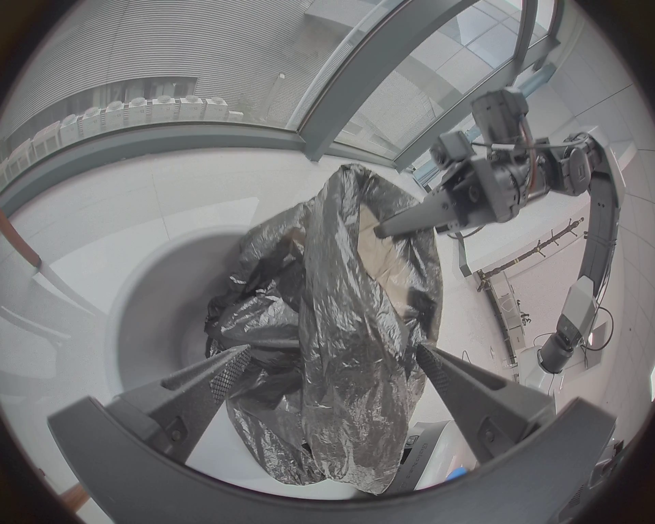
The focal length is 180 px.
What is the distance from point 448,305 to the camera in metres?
1.026

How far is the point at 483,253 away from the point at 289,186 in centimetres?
214.6

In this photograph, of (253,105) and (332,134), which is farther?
(332,134)

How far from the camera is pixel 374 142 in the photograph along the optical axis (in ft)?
4.008

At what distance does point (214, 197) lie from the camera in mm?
406

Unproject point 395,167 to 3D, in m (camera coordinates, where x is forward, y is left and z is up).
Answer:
(1.776, -0.755, 1.071)

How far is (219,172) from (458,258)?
236.1 centimetres

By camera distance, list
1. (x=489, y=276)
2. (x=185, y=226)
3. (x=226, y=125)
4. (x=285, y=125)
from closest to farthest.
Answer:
1. (x=185, y=226)
2. (x=226, y=125)
3. (x=285, y=125)
4. (x=489, y=276)

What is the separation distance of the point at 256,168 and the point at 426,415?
110.3 cm

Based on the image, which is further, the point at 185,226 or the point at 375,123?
the point at 375,123

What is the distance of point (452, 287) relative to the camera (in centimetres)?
122.9

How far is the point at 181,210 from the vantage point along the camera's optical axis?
33.5 cm

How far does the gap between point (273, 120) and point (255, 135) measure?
0.430 feet

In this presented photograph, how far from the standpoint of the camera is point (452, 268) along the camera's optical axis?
1.473 meters

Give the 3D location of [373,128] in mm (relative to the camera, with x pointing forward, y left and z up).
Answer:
(1049, -318, 948)

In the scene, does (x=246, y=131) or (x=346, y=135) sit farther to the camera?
(x=346, y=135)

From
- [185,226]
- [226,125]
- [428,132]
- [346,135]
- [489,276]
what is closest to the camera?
[185,226]

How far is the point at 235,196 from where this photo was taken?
448 mm

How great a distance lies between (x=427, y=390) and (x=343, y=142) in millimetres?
1420

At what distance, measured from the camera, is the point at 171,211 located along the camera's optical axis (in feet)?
1.044

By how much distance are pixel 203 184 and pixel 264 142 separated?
33.8 cm

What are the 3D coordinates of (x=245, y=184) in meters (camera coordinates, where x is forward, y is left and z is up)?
(0.487, 0.252, 0.240)

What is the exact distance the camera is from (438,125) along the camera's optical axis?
1320 mm
